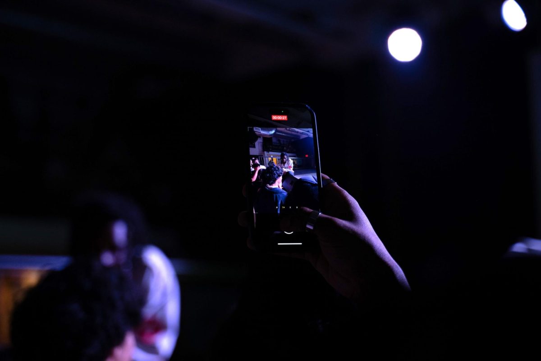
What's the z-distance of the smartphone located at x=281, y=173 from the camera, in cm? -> 39.9 centimeters
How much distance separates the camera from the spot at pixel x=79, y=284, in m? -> 0.463 meters
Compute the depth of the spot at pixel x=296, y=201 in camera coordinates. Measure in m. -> 0.400 meters
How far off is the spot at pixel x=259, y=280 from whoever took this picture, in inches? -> 22.1 inches
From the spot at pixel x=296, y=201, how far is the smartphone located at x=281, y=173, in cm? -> 3.1 centimeters
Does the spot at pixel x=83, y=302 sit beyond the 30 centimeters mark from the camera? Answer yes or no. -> yes
